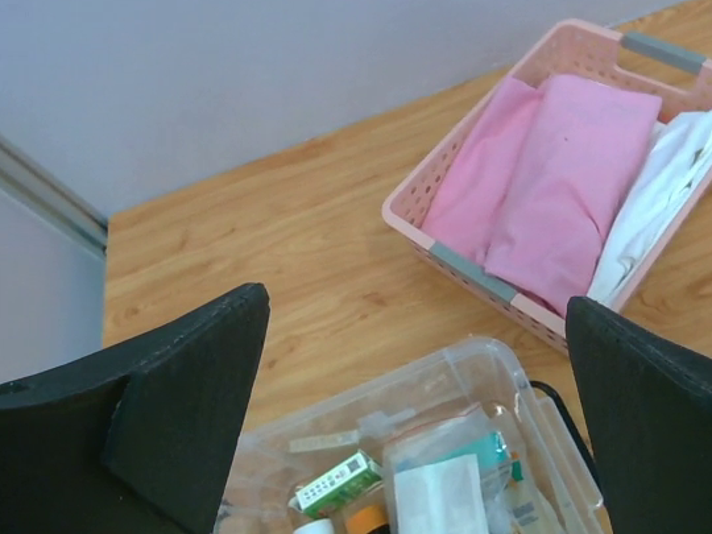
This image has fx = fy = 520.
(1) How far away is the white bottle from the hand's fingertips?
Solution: 11.6in.
